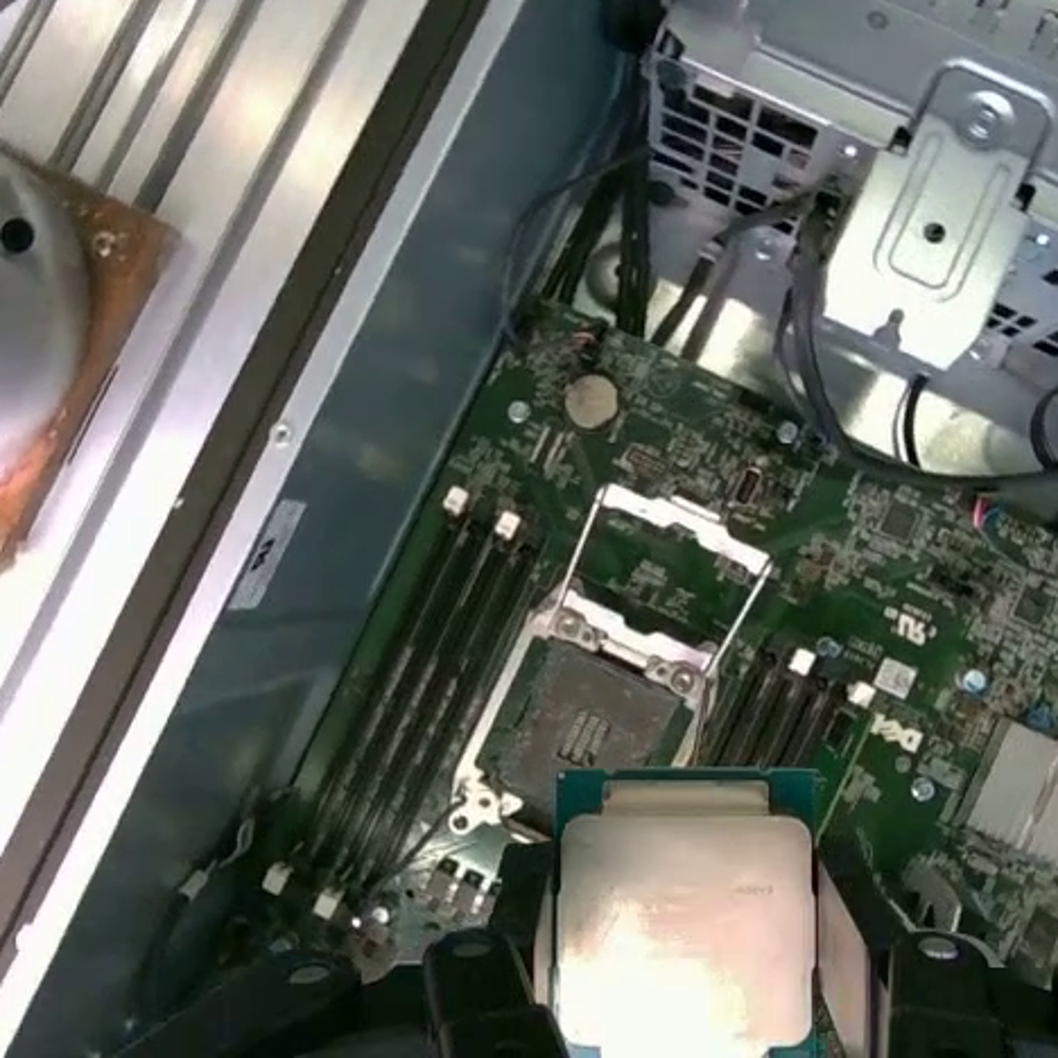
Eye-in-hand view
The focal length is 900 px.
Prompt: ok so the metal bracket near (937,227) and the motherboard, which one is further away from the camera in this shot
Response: The motherboard.

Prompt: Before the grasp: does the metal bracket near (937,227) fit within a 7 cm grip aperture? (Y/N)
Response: Y.

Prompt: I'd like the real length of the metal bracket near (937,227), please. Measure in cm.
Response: 8.3 cm.

